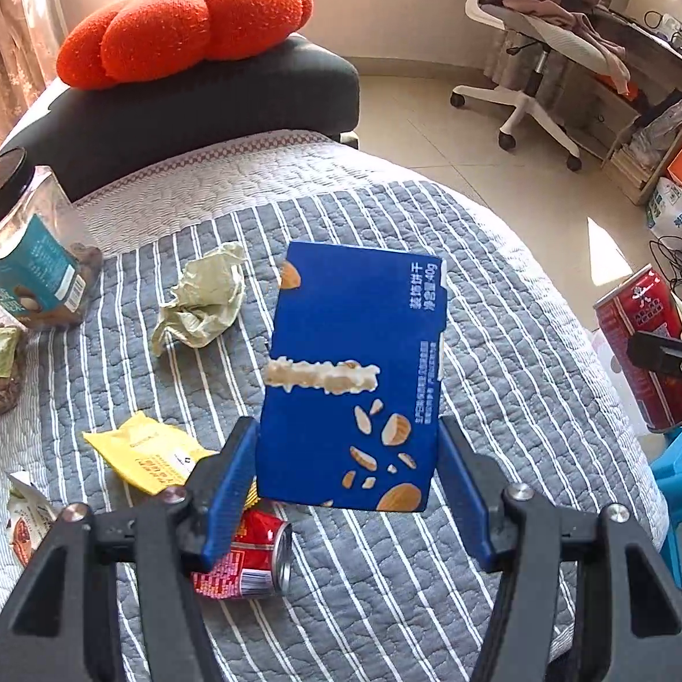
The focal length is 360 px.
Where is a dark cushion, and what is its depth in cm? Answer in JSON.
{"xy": [199, 104], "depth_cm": 34.9}
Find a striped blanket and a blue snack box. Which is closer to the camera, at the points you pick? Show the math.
Striped blanket: at (506, 330), depth ≈ 30.6 cm
Blue snack box: at (354, 375), depth ≈ 11.3 cm
Depths: 11.3 < 30.6
Closer to the camera: blue snack box
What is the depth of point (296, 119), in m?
0.422
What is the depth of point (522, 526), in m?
0.063
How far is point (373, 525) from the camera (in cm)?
21.9
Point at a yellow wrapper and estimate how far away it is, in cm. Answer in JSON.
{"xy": [147, 453], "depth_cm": 20.6}
